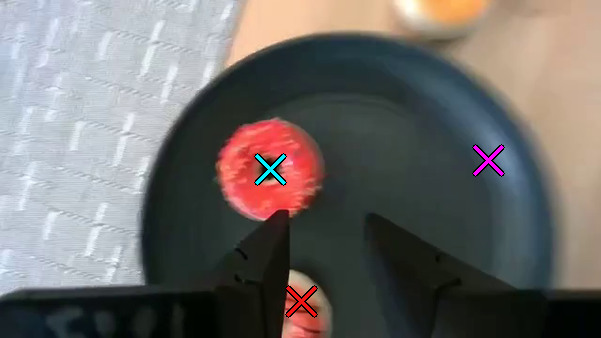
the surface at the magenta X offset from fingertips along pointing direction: 6 cm
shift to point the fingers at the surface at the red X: 1 cm to the left, 7 cm down
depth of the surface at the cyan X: 17 cm
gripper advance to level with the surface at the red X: 3 cm
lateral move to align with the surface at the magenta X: 9 cm to the right
